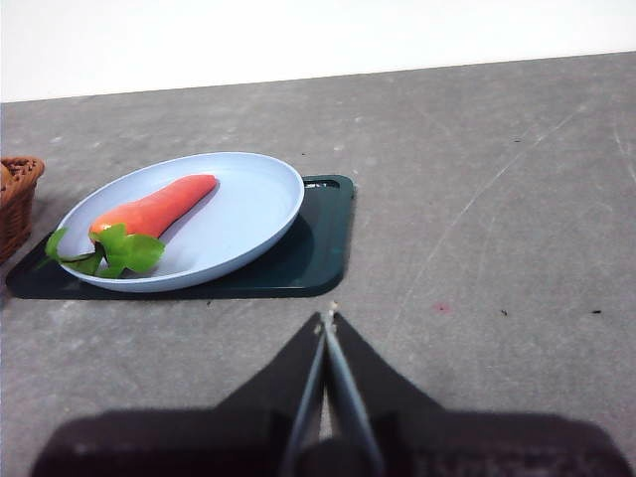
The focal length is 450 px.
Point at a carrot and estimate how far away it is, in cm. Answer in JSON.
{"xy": [146, 216], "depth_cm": 34.5}
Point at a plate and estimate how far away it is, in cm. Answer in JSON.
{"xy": [235, 224], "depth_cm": 37.8}
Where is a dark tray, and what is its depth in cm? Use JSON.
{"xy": [303, 265], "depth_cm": 33.1}
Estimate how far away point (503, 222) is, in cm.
35.1
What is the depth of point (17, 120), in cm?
73.7
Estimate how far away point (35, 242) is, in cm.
41.2
